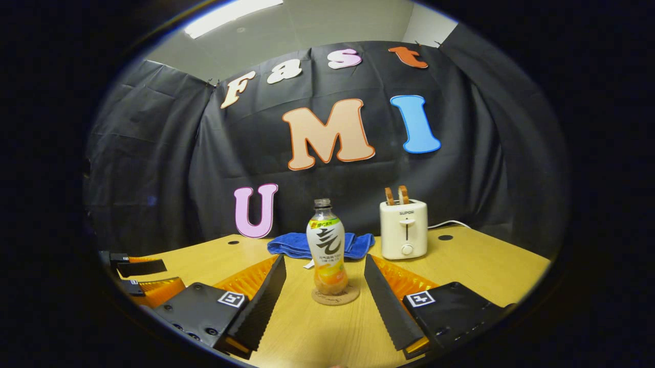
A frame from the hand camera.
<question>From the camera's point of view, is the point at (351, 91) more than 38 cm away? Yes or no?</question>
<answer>yes</answer>
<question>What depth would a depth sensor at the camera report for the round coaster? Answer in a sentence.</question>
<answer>The scene depth at the round coaster is 26.2 cm.</answer>
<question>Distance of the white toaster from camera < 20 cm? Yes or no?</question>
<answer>no</answer>
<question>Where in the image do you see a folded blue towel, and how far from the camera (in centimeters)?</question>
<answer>(297, 245), 56.2 cm</answer>
